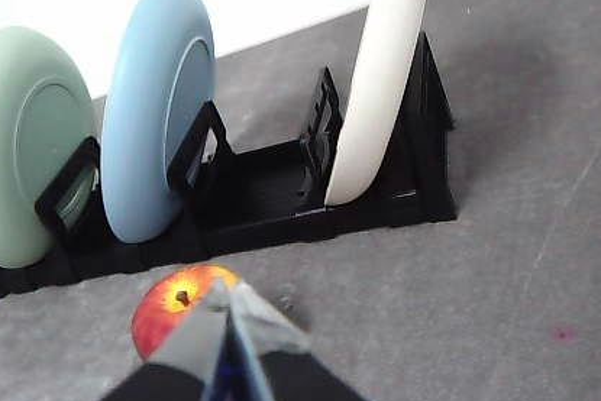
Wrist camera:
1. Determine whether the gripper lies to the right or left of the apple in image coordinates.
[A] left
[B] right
B
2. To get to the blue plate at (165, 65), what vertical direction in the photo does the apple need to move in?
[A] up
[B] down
A
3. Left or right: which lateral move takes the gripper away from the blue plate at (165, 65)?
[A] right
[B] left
A
